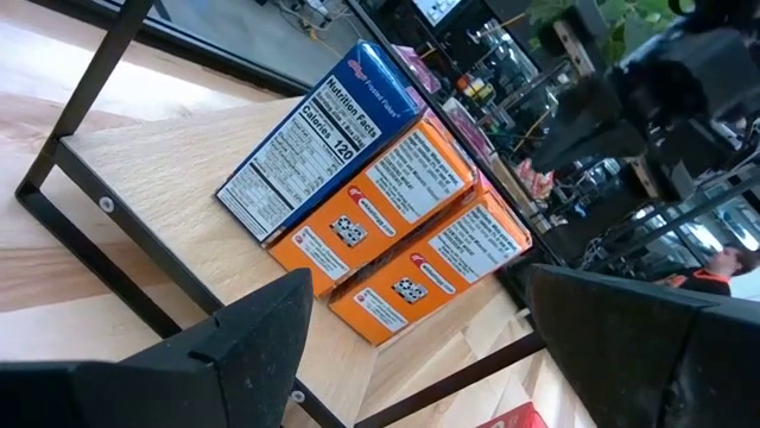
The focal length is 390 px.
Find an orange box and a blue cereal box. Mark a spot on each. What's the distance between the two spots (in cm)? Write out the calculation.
Orange box: pixel (416, 178), depth ≈ 18.5 cm
Blue cereal box: pixel (358, 108), depth ≈ 17.6 cm
Offset across the image ≈ 4.1 cm
Depth offset = 18.5 - 17.6 = 0.9 cm
Total distance = sqrt(offset across the image^2 + depth offset^2) = sqrt(4.1^2 + 0.9^2) = 4.2 cm
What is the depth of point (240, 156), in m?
0.258
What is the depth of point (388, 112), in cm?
17.4
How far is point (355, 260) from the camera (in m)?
0.215
